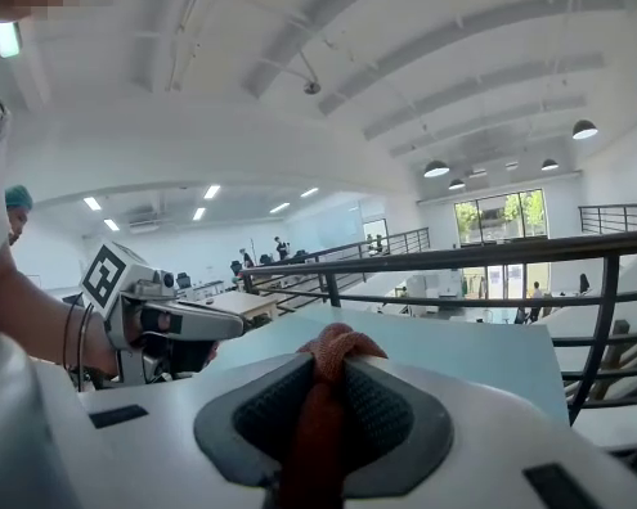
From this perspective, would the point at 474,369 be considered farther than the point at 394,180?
No

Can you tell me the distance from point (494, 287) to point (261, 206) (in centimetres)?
888.0

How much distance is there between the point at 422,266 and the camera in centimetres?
80.5

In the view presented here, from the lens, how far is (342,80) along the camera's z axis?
2649mm

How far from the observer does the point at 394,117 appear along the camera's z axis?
373.3 cm

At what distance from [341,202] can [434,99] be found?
12.352 ft

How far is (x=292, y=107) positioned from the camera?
3.033m

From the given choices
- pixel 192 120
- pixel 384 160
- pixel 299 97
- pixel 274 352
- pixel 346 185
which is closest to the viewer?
pixel 274 352

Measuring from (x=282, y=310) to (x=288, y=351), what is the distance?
3.707 feet

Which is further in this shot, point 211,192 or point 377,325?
point 211,192

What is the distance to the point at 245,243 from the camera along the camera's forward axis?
262.27 inches

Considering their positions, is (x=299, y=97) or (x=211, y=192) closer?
(x=299, y=97)

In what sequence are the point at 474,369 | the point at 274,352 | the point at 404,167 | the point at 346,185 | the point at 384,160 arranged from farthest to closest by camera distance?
the point at 404,167 → the point at 384,160 → the point at 346,185 → the point at 274,352 → the point at 474,369

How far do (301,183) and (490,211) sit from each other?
665.4 centimetres

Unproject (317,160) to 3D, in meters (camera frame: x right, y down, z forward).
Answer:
(-0.032, -1.754, 3.410)

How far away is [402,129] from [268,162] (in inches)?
138.25

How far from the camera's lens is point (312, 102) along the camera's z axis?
3.080 meters

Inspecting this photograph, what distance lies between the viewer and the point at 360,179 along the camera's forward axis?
425.5 cm

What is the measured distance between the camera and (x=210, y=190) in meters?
4.064

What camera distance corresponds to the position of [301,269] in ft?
4.736

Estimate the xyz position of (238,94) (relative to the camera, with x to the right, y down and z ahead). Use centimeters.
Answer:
(-121.1, -240.5, 234.7)

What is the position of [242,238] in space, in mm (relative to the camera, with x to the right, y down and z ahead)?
(-2668, -572, 6607)

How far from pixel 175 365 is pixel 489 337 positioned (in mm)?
803
